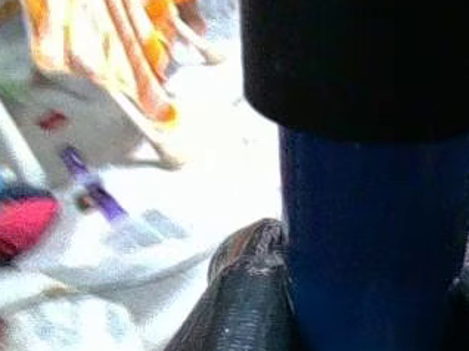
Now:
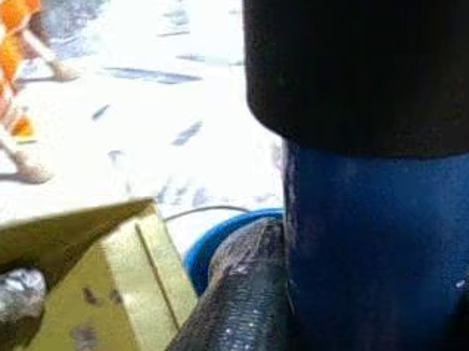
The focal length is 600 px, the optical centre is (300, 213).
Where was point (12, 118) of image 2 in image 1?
[157, 107]
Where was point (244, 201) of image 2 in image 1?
hidden
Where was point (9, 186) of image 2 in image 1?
[152, 172]
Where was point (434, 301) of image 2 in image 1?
on the gripper
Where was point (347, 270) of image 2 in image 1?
on the gripper
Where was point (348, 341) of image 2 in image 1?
on the gripper
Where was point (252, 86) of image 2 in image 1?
on the gripper
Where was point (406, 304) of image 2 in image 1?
on the gripper
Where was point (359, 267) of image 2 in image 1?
on the gripper
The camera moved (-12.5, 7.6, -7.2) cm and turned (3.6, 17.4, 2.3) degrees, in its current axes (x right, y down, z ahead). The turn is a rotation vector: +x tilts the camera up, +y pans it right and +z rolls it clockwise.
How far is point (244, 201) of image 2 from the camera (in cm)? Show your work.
In image 1: hidden, so can't triangulate
Estimated depth ≈ 133.2 cm
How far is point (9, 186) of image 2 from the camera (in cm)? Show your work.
In image 1: (152, 172)
Lens distortion: small
Corrected for the turn = (152, 172) rotated by (-3.6, -17.4, -2.3) degrees = (-65, 218)
Parallax in x = -65 − 9 = -74 px
Pixels from centre = -65 − 300 = -365 px
Depth = (focal length × move right − pixels from centre × move ahead) / parallax = (600 × (-12.5) − (-365) × (-7.2)) / (-74) = (-7500 − 2628) / (-74) = -10128 / (-74) = 136.9 cm
